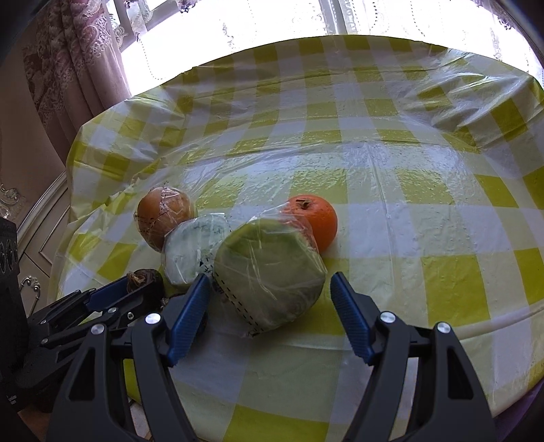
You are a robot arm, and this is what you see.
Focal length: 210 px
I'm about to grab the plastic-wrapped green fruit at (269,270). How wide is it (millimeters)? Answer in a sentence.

The width of the plastic-wrapped green fruit at (269,270) is 53 millimeters.

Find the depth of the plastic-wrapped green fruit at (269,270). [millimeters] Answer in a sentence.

The plastic-wrapped green fruit at (269,270) sits 108 millimeters from the camera.

